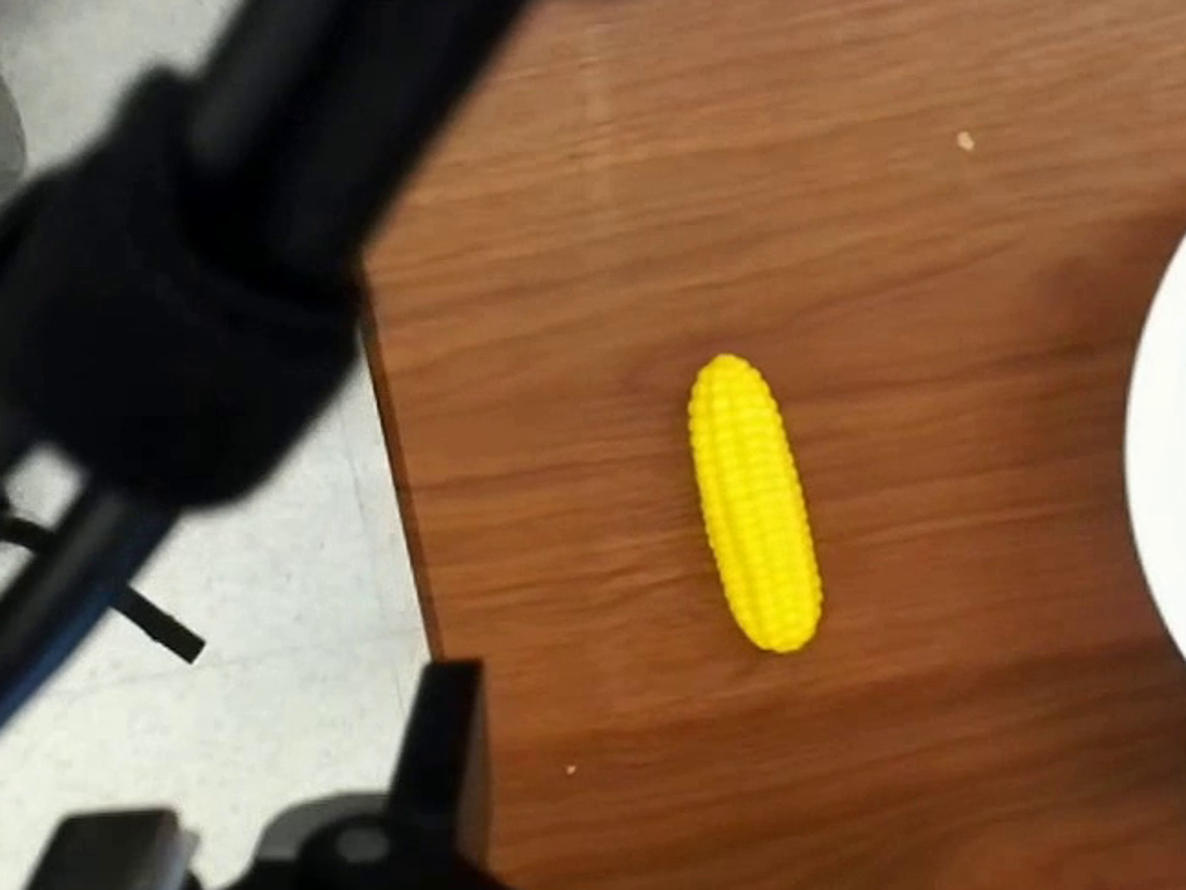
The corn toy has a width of 3.1 cm.
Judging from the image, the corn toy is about 9.3 cm long.
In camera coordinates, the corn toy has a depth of 40.5 cm.
